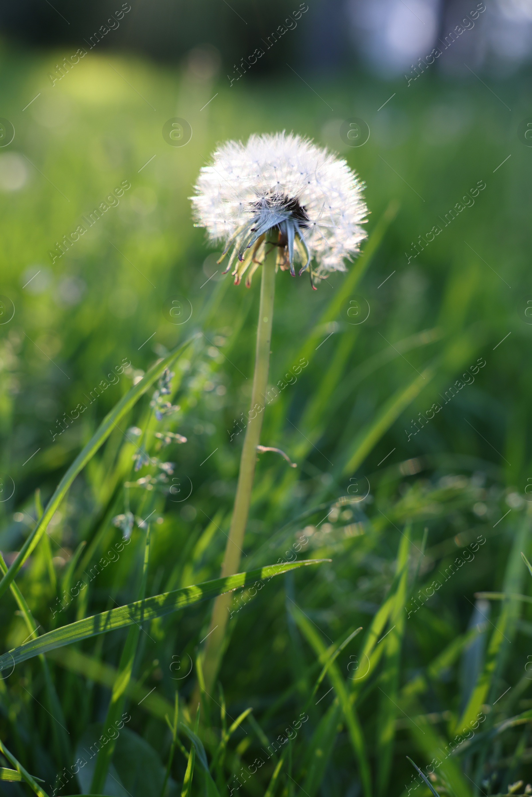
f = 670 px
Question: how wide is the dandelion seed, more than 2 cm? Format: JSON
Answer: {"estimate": true}

